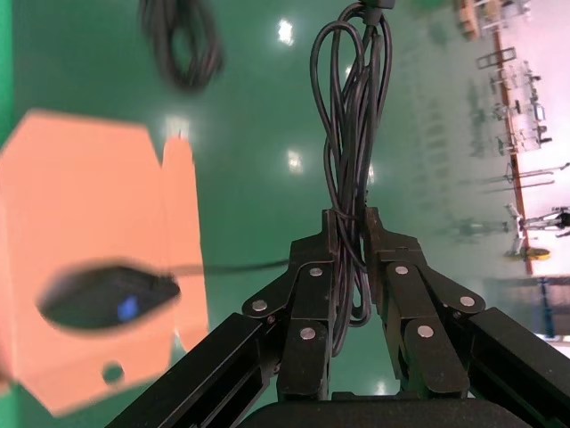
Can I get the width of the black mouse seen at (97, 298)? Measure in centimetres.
Around 6.9 cm.
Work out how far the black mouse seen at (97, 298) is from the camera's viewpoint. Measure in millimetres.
Around 430 mm.
